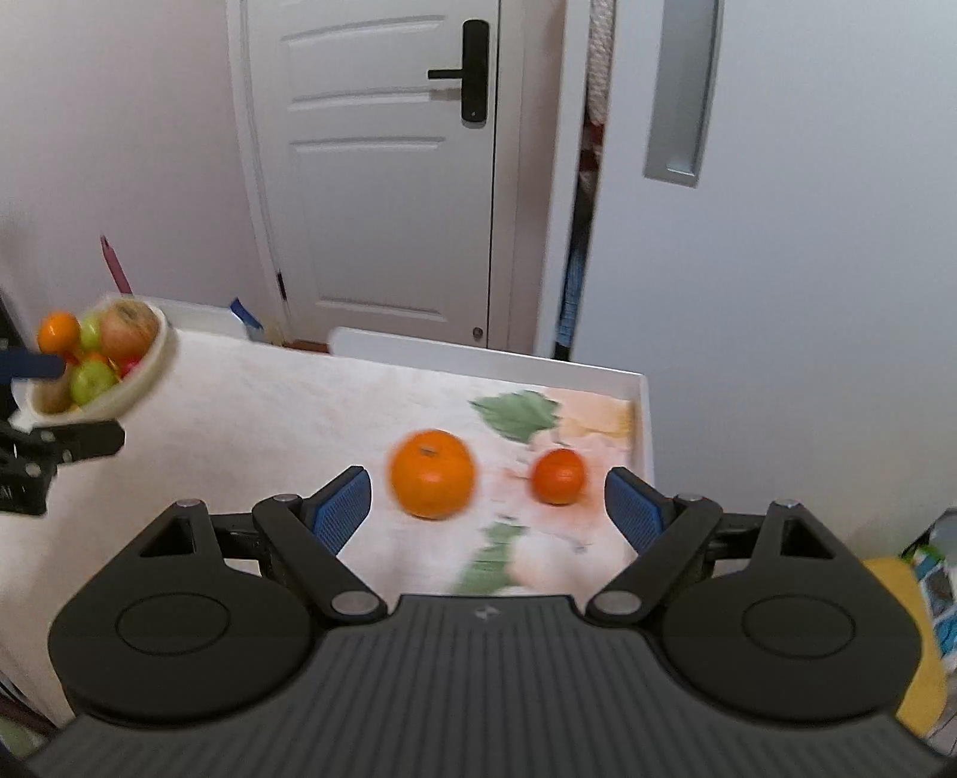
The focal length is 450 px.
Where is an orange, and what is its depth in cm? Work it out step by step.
Position in the image: (430, 468)
Opposite edges: (418, 432), (446, 517)
Size in the image = sqrt((446 - 418)^2 + (517 - 432)^2) = 89 px
True size: about 5.7 cm
Distance from the camera = focal length * true size / size in the image = 450 * 5.7 / 89 = 28.8 cm
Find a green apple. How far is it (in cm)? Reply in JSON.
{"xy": [101, 379], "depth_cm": 30.2}
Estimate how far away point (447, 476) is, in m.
0.264
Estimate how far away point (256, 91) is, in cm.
103.0
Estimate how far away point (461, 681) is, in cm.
4.2
